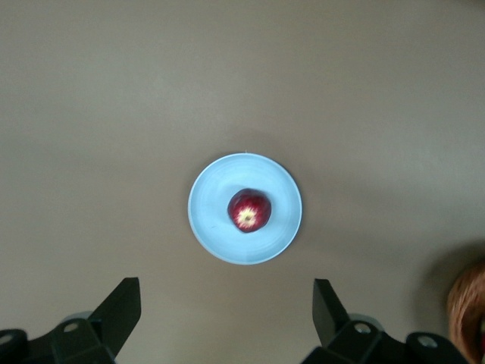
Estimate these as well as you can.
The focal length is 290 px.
> From where this photo was taken, how far away is the point at (329, 60)? Use a full sentence.
The distance from the camera to the point at (329, 60) is 493 mm.
> Length of the straight line joining the blue plate at (213, 225) and the point at (278, 342)? Use a full sentence.
The actual distance between the blue plate at (213, 225) and the point at (278, 342) is close to 269 mm.
> Range to the blue plate at (213, 225)? Use a full sentence.
Relative to the camera, the blue plate at (213, 225) sits at a depth of 543 mm.
> Please compute the straight-line distance between the point at (267, 175) and the point at (230, 102). Use a full sentence.
The segment joining the point at (267, 175) and the point at (230, 102) has a length of 144 mm.
